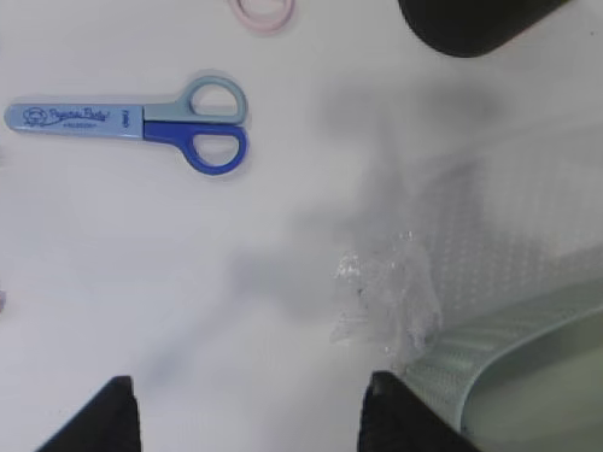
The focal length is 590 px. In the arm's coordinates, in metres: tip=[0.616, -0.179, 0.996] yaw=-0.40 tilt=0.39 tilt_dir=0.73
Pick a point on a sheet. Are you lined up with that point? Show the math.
Sheet: pixel (387, 295)
Spot straight below the gripper: (177, 284)
Offset right in the image ≈ 0.118 m
Offset up in the image ≈ -0.009 m
Image right, in the arm's axes = (cos(yaw), sin(yaw)) = (cos(-0.40), sin(-0.40)) = (0.921, -0.389)
Image up, in the arm's axes = (-sin(yaw), cos(yaw)) = (0.389, 0.921)
Move = offset right * image right + offset up * image up = 0.118 * (0.921, -0.389) + (-0.009) * (0.389, 0.921) = (0.105, -0.054) m
Target = tip + move = (0.616, -0.179) + (0.105, -0.054) = (0.721, -0.233) m
Length of the move = sqrt(0.105^2 + (-0.054)^2) = 0.118 m
Lined up (within 0.02 m)? 0.118 >= 0.02, so no
